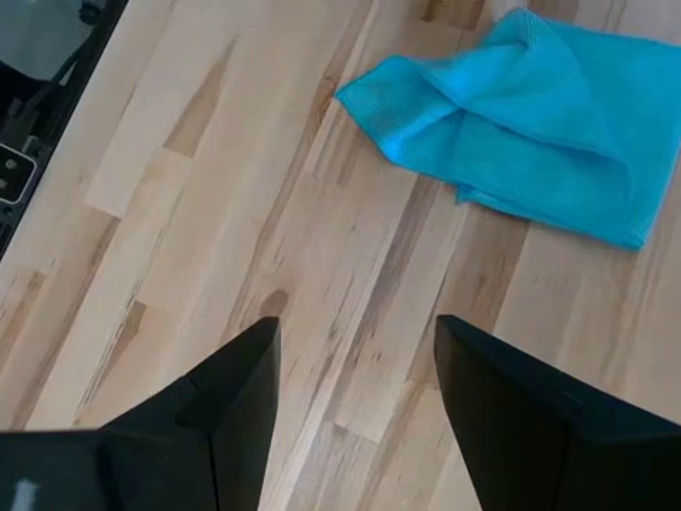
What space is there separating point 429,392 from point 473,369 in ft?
0.824

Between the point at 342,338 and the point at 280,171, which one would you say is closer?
the point at 342,338

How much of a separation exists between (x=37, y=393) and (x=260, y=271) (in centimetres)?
21.4

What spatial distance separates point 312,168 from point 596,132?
0.201 m

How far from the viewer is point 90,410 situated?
35.7cm

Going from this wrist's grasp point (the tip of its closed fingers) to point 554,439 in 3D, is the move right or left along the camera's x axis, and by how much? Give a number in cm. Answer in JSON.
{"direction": "right", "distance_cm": 2.3}

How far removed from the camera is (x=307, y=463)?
32.6cm

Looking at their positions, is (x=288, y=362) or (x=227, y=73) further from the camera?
(x=227, y=73)

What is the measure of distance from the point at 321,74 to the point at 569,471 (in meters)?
0.370

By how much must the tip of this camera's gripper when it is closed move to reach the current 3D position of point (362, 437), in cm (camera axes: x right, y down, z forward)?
(1.0, 10.9, 21.4)

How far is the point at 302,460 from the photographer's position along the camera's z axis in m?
0.327

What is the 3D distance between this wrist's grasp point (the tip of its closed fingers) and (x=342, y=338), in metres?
0.232

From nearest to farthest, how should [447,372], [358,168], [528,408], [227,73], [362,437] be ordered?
1. [528,408]
2. [447,372]
3. [362,437]
4. [358,168]
5. [227,73]

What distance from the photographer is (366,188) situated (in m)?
0.356

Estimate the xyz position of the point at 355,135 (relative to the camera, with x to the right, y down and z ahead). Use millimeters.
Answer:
(11, -95, 365)

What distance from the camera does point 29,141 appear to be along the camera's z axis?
0.386 meters

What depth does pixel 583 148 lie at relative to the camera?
0.315 metres

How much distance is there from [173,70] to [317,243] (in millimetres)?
209

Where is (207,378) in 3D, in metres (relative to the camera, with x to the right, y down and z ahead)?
(-0.021, 0.020, 0.073)

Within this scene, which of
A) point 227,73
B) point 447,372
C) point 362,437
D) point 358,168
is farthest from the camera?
point 227,73

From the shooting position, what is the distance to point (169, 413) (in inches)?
2.41

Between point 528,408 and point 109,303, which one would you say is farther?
point 109,303

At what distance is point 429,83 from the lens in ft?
1.144

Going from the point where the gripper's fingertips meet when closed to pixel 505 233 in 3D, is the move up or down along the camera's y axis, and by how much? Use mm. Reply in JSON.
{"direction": "up", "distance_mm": 34}

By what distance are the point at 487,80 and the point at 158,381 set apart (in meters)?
0.336

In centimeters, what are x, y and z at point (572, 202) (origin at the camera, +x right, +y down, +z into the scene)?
(15.8, -3.6, 32.0)

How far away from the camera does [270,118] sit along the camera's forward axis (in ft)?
1.244
